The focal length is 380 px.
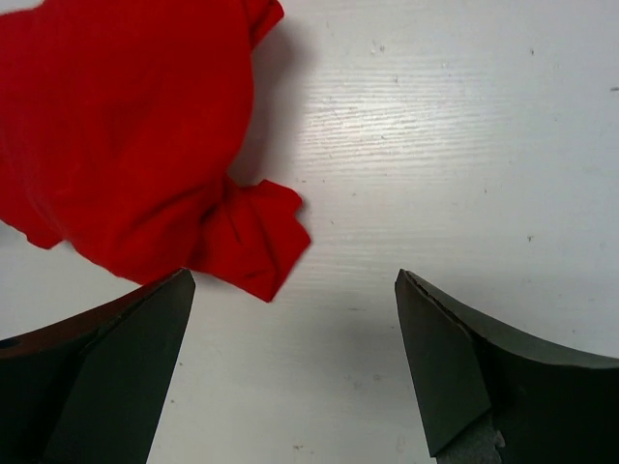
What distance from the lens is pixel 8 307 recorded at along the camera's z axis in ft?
1.12

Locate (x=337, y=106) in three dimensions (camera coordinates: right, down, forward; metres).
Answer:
(0.019, -0.090, 0.258)

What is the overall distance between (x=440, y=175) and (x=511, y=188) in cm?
4.4

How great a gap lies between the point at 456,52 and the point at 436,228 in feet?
0.37

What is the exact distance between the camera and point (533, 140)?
9.19 inches

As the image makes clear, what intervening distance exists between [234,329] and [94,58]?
199 millimetres

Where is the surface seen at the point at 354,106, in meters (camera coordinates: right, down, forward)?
(0.030, -0.089, 0.256)

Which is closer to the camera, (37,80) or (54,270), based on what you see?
(37,80)

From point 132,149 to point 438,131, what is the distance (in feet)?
0.62

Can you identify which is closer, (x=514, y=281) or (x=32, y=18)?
(x=32, y=18)

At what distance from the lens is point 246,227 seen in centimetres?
26.5

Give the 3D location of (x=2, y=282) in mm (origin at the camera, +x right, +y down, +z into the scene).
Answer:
(-280, 41, 341)

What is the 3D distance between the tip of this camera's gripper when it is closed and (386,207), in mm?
128

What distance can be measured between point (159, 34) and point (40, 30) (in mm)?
67

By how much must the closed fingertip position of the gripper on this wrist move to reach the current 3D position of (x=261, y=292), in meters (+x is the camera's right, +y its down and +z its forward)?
(-0.029, 0.023, 0.129)

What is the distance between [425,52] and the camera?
0.24 metres

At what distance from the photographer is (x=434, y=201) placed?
0.821ft

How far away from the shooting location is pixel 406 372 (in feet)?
0.87

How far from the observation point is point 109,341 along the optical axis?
0.09m

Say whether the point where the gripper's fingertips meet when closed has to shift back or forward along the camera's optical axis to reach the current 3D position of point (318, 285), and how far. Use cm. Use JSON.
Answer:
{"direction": "forward", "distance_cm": 12.5}

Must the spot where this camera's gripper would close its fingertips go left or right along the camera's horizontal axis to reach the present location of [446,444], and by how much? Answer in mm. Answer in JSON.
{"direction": "right", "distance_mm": 42}

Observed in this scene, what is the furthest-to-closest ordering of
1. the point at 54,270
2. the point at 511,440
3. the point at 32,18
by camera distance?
the point at 54,270 → the point at 32,18 → the point at 511,440

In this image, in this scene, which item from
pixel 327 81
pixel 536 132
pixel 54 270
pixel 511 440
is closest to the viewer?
pixel 511 440

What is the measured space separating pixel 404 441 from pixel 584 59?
275 millimetres

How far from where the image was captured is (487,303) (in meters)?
0.25

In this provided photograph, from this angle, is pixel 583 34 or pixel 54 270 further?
pixel 54 270

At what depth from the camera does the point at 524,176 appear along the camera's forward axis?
23.6cm
